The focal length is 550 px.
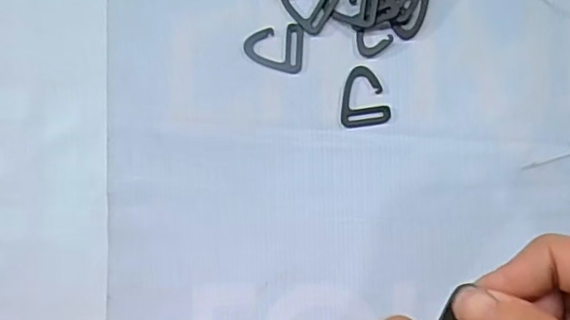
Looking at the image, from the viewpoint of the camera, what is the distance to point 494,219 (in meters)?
0.393

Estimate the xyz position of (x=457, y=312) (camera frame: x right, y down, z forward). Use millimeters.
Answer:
(61, 54, 191)

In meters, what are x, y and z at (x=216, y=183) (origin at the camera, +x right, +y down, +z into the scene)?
(-0.051, 0.018, 0.422)

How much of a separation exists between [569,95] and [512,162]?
2.50 inches

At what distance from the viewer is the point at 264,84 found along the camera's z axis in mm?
424

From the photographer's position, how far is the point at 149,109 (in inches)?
17.04

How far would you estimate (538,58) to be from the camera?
1.309 ft

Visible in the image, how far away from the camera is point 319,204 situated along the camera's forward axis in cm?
41.2

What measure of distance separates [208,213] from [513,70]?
0.817ft

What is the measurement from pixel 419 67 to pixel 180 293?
0.243 metres

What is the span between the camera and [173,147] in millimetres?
429

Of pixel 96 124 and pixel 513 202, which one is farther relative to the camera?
pixel 96 124

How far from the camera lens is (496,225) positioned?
392mm

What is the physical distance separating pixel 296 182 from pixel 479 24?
17.9cm

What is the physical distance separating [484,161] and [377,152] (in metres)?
0.079

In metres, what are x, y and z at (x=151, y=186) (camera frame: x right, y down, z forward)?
(-0.101, 0.021, 0.426)

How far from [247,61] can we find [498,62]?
186 mm

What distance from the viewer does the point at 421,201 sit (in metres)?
0.402

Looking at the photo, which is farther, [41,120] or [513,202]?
[41,120]

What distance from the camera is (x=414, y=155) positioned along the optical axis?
0.406 metres
